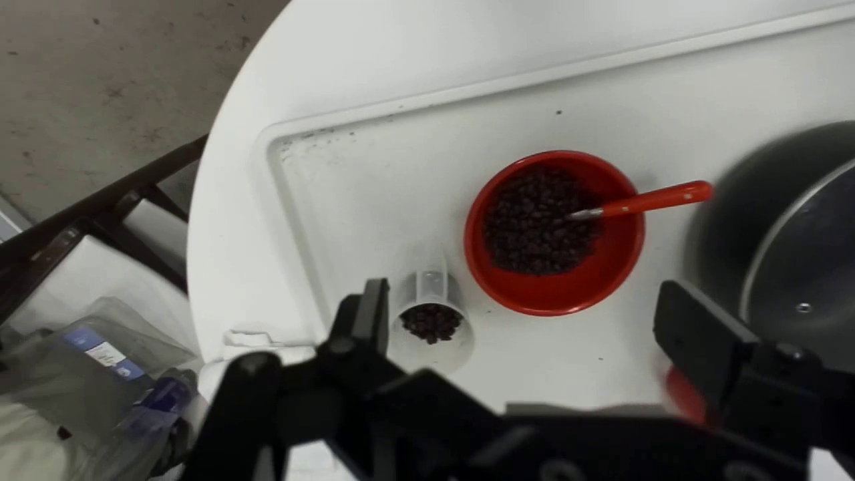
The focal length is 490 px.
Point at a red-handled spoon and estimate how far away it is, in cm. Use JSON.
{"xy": [658, 198], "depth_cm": 41.4}
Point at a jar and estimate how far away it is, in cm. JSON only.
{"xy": [431, 286], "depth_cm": 47.1}
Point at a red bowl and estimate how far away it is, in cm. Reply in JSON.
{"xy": [534, 294], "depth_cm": 49.3}
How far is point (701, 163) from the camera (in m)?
0.473
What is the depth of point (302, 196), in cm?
49.6
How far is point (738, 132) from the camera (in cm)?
46.1
